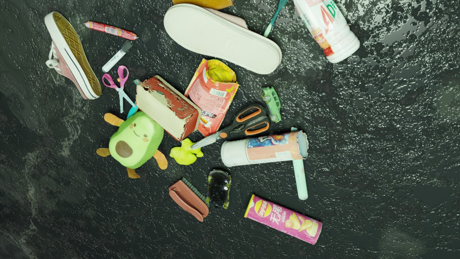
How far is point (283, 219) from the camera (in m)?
0.91
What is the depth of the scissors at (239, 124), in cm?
84.2
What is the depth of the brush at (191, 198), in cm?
102.5
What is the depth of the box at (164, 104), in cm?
83.2
